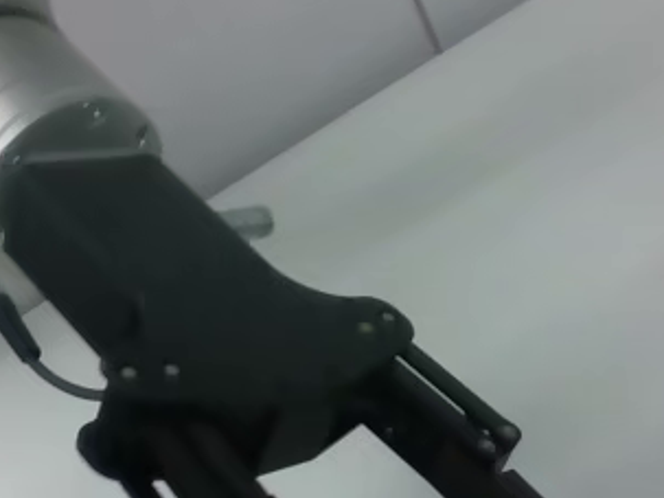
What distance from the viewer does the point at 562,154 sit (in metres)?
0.625

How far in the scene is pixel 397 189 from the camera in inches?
26.65

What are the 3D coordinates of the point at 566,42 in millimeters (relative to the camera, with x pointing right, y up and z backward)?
(124, 109, -724)

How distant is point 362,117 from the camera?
0.774 meters

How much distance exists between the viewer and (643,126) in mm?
610

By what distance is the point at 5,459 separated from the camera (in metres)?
0.635

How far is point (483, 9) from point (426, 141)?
0.530 feet

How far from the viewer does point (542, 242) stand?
569 mm

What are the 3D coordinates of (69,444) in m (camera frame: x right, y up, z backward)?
(-0.124, -0.092, -0.619)

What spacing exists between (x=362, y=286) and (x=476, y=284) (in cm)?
6.4

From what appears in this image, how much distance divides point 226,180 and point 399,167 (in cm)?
15.6

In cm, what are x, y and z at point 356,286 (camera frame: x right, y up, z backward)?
(1.1, -1.7, -61.2)

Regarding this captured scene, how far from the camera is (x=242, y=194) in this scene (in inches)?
30.18

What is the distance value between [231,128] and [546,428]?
39.1 cm

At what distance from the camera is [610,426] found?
45.2 centimetres

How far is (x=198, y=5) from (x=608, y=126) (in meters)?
0.261

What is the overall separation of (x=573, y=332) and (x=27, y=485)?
26.4 centimetres

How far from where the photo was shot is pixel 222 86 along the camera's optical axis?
2.606 feet
